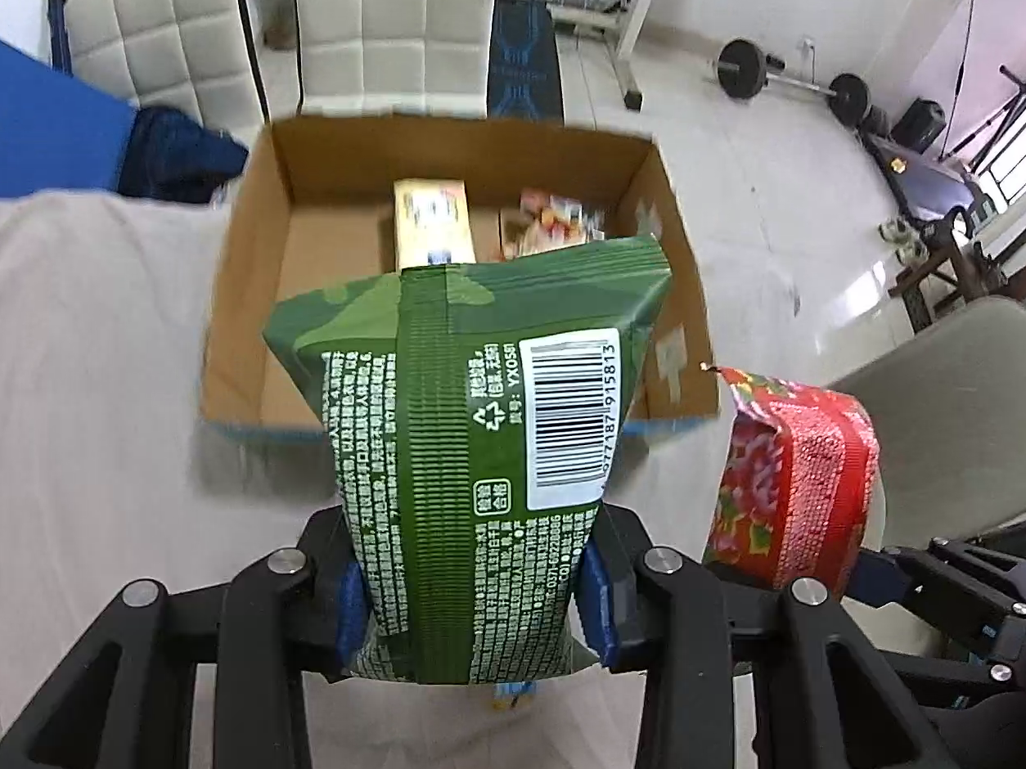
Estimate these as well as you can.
Shifting the cardboard box @ (313, 207) onto where the green plastic snack bag @ (473, 396) is means going, along the camera's axes, 6 inches right, 5 inches down and 15 inches back.
Horizontal move in the image needed to bring the cardboard box @ (313, 207) to the white barcode label: right.
Pushing the cardboard box @ (313, 207) to the white barcode label moves it, in depth from the camera, closer
The vertical direction in the picture that takes the white barcode label to the cardboard box @ (313, 207) is up.
